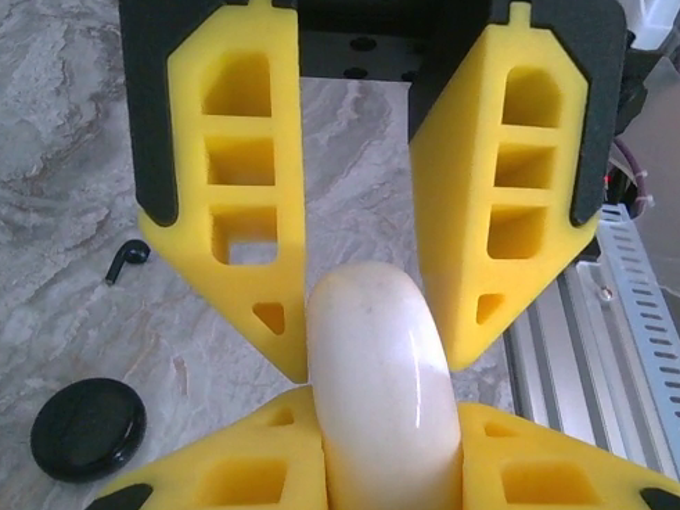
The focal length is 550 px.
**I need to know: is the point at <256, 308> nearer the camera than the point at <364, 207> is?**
yes

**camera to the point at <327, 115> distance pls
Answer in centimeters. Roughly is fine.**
48cm

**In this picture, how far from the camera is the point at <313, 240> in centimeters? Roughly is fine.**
39cm

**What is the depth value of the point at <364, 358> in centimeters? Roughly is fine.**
7cm

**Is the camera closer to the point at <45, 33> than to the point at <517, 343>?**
no

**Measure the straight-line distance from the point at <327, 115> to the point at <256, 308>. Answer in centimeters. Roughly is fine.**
41cm

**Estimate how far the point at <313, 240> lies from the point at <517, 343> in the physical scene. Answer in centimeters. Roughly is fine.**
16cm

